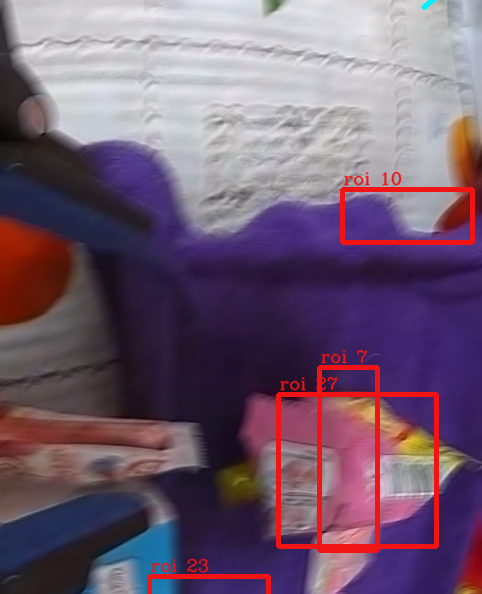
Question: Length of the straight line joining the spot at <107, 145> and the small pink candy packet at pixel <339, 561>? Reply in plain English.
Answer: It's about 9in.

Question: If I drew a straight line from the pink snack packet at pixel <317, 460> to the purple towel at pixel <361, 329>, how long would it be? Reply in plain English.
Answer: ~3in

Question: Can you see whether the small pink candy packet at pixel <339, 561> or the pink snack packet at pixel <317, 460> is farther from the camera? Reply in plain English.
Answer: That's the small pink candy packet.

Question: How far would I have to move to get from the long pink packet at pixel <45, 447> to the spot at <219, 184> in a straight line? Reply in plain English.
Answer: Somewhere around 5in.

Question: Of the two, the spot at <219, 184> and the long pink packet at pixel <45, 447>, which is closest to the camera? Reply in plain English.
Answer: The long pink packet at pixel <45, 447>, by the look of it.

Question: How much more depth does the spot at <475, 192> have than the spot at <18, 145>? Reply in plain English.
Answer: 8in, approximately.

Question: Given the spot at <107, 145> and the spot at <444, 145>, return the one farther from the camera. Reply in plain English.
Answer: My answer is the spot at <444, 145>.

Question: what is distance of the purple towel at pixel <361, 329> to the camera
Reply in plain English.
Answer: The camera is 10in from the purple towel at pixel <361, 329>.

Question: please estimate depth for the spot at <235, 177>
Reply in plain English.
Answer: Close to 8in.

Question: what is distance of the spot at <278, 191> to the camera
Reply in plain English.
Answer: 9in.

